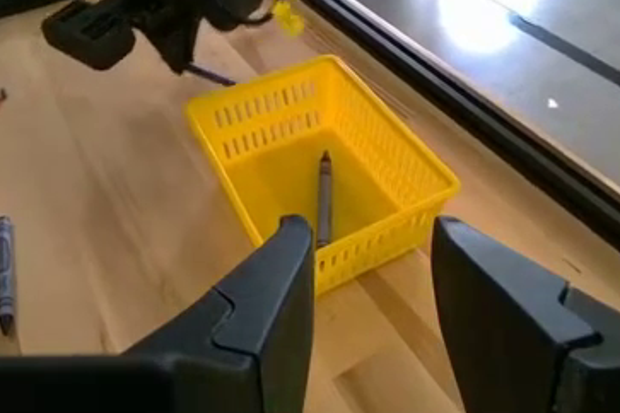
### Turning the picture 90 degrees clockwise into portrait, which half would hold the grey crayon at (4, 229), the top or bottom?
top

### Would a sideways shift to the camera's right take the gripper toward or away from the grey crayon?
away from

